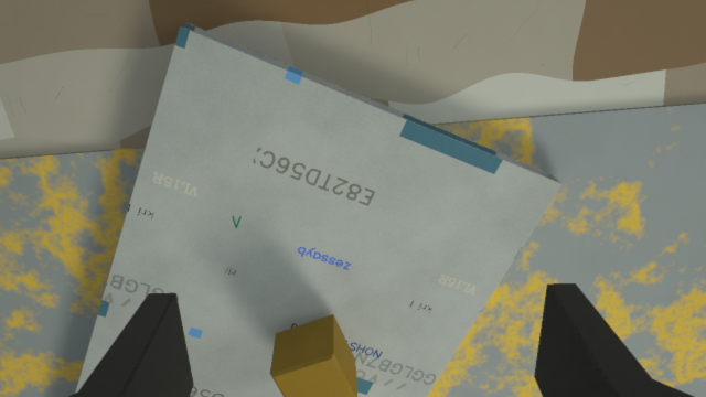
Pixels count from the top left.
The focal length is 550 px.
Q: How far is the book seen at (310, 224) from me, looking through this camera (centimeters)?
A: roughly 23.1 centimeters
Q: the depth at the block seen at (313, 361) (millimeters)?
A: roughly 227 millimeters
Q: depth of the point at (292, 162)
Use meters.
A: roughly 0.219 meters
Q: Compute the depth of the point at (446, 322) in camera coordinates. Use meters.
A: roughly 0.256 meters
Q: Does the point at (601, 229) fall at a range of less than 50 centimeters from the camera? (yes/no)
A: yes
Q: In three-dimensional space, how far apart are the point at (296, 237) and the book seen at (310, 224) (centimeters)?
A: roughly 0.9 centimeters
